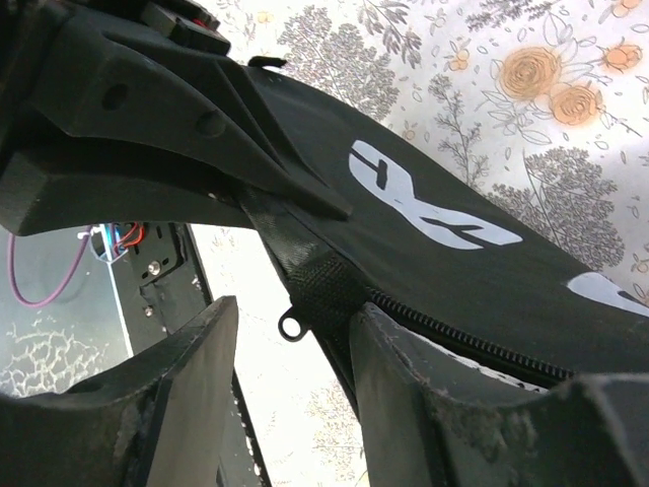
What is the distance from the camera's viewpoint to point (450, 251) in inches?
7.98

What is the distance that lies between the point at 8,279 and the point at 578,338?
733mm

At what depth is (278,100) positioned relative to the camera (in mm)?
241

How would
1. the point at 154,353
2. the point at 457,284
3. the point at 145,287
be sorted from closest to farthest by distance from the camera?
the point at 154,353
the point at 457,284
the point at 145,287

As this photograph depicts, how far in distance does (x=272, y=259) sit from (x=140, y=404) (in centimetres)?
9.1

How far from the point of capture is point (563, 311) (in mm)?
169

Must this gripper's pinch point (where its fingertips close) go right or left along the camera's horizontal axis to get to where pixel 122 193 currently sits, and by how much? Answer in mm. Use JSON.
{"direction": "left", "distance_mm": 46}

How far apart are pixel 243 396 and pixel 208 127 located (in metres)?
0.34

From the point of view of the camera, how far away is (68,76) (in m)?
0.09

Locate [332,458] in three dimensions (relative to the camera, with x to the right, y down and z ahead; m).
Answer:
(0.006, 0.180, 0.366)

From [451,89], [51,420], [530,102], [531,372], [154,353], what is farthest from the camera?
[451,89]

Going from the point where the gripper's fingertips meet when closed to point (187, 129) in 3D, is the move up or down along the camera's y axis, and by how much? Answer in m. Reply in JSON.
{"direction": "up", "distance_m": 0.052}

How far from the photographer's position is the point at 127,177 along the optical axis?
118mm

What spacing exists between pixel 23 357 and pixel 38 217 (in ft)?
2.03

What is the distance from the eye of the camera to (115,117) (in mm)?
100

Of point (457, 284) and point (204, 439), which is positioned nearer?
point (204, 439)

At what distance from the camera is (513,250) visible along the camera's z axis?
22.5 cm

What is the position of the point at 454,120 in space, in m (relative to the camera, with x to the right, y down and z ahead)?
(0.101, -0.096, 0.351)

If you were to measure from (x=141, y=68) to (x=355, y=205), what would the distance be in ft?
0.39

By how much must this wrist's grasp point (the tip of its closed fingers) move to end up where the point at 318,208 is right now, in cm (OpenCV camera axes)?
(0.9, -3.3, 2.1)

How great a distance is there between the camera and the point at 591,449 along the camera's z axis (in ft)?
0.11

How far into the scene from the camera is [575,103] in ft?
1.03

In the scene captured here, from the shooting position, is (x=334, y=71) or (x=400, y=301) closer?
(x=400, y=301)

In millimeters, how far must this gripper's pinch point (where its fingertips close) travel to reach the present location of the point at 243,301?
286

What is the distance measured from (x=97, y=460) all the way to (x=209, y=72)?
0.13m

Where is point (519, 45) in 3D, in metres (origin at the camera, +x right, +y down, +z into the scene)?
(0.144, -0.147, 0.335)

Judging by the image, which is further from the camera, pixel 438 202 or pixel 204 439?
pixel 438 202
